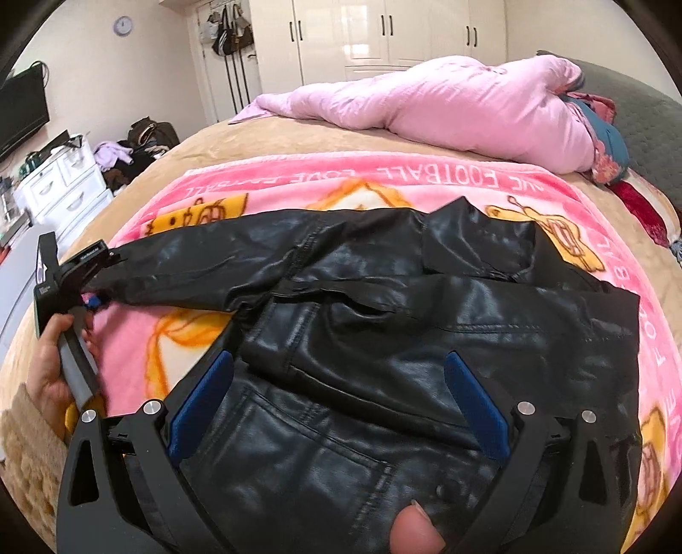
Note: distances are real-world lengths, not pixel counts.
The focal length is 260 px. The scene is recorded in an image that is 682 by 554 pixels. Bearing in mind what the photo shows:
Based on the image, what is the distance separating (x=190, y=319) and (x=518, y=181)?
0.597 m

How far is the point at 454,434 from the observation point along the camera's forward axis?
15.2cm

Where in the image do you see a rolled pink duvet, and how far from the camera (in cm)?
(448,102), 50.5 cm

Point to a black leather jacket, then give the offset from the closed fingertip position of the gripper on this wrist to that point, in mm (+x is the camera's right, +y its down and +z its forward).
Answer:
(383, 324), offset (35, 0, 78)

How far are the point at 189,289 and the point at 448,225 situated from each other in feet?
1.037

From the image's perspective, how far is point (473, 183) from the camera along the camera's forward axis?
16.56 inches

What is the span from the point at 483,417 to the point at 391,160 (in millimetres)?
498

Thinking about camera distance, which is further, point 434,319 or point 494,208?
point 494,208

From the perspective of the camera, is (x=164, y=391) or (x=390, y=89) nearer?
(x=164, y=391)

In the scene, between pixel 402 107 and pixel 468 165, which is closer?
pixel 468 165

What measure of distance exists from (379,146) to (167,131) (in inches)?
78.82

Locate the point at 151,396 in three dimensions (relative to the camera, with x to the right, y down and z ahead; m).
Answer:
(-0.189, 0.118, 0.193)

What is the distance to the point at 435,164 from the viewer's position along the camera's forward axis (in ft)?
1.478

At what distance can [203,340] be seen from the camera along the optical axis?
0.803 ft

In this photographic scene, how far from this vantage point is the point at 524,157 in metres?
0.520

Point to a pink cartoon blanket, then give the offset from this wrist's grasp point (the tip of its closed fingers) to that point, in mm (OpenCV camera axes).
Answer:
(341, 179), offset (4, -210, 300)

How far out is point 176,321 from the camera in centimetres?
25.9

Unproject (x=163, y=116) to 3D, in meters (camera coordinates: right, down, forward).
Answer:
(-1.773, -1.654, 1.810)

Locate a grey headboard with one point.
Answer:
(639, 110)

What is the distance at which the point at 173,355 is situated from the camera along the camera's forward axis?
0.749 feet

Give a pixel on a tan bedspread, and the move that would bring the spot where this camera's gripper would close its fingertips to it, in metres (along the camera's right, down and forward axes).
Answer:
[263, 140], offset (-0.260, -0.512, 0.653)

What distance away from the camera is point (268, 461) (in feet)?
0.495
